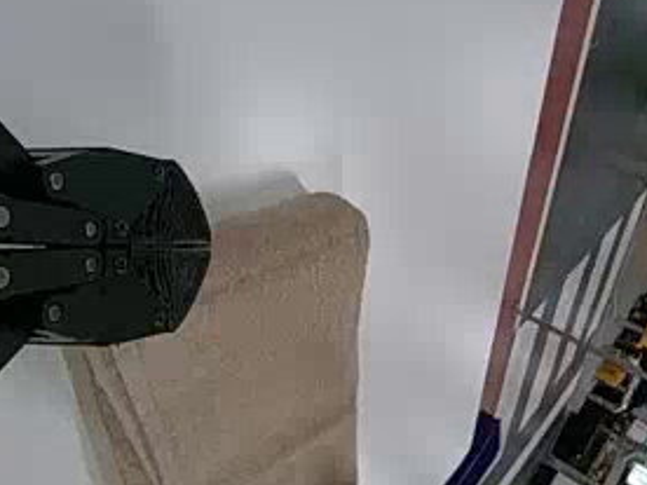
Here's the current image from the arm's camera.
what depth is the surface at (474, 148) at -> 46.9 cm
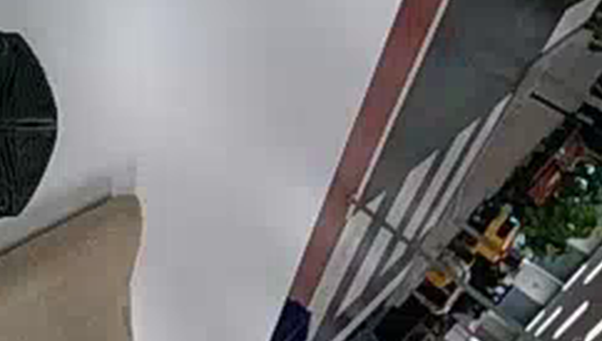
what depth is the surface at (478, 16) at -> 361.5 cm
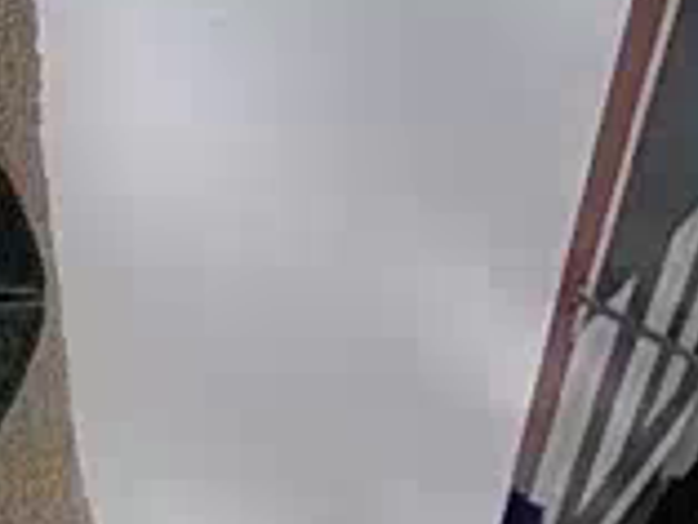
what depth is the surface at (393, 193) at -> 38.1 cm
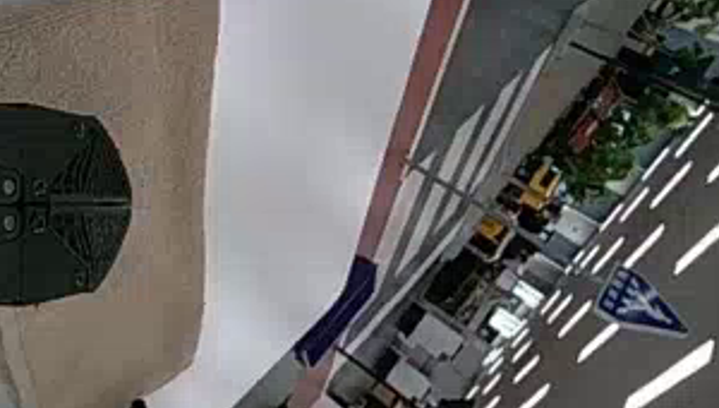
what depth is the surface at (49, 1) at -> 22.0 cm
